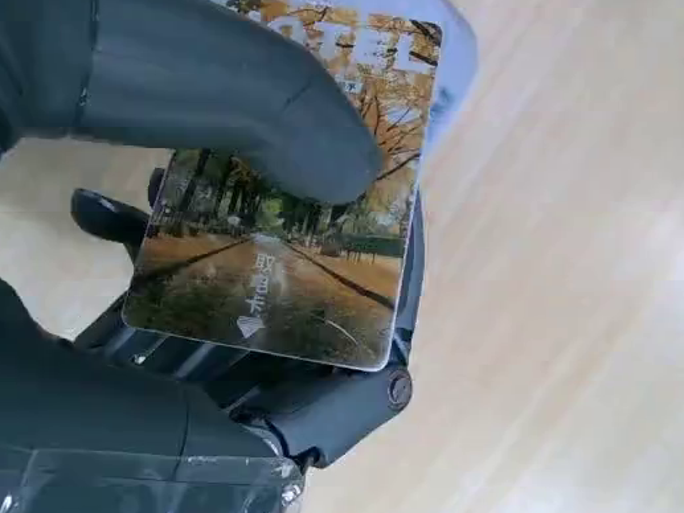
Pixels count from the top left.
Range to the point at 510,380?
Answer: Looking through the camera, the point at 510,380 is about 0.288 m away.
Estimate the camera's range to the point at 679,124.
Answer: The camera sees the point at 679,124 at a depth of 0.278 m.
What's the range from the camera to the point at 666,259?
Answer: The scene depth at the point at 666,259 is 0.306 m.
